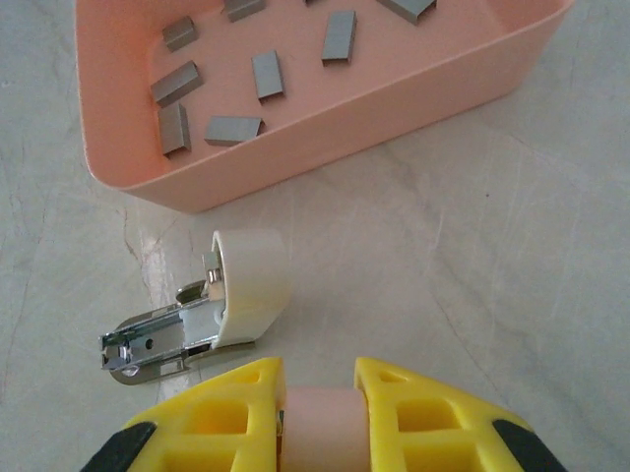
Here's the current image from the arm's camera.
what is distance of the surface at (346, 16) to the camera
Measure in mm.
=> Approximately 180 mm.
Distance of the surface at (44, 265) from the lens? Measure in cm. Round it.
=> 19 cm from the camera.
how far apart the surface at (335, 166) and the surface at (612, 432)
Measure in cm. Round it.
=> Looks like 13 cm.
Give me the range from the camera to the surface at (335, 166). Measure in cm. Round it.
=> Somewhere near 17 cm.
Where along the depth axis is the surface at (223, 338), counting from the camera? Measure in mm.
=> Somewhere near 118 mm.
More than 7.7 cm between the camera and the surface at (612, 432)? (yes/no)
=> yes
